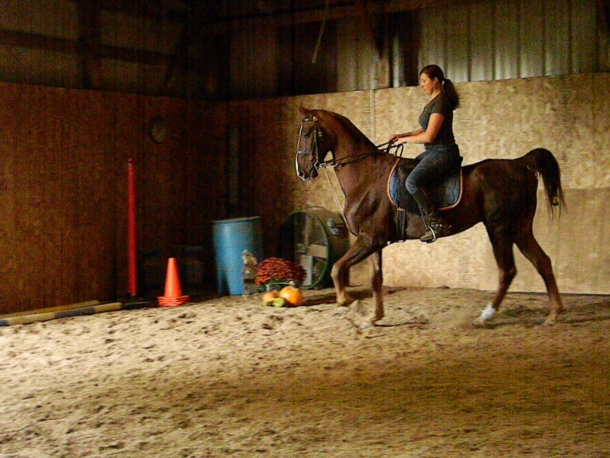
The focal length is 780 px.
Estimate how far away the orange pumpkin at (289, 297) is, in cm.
848.4
